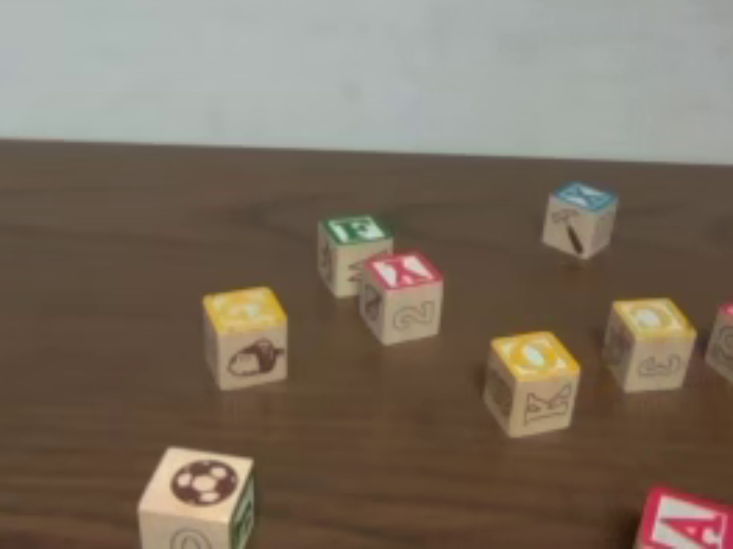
Ranked by vertical place in the image, with rank 1 nearest the top edge, which of the red-faced cube at [399, 277] or the block at [193, 508] has the lower-numbered rank?
Options: the block | the red-faced cube
Answer: the red-faced cube
With only rightward moves allowed in the camera's view, which of the block at [193, 508] or the red-faced cube at [399, 277] should be moved to close the gap between them?
Options: the block | the red-faced cube
Answer: the block
Comparing closeness to the camera, which of these claims is a mistake: the red-faced cube at [399, 277] is nearer or the block at [193, 508] is nearer?
Options: the block is nearer | the red-faced cube is nearer
Answer: the red-faced cube is nearer
Would the red-faced cube at [399, 277] need a longer hook than the block at [193, 508] to pull it in to the camera?
Options: no | yes
Answer: yes
Which of the block at [193, 508] or the red-faced cube at [399, 277] has the larger y coordinate if y increases upward in the image?
Options: the red-faced cube | the block
Answer: the red-faced cube
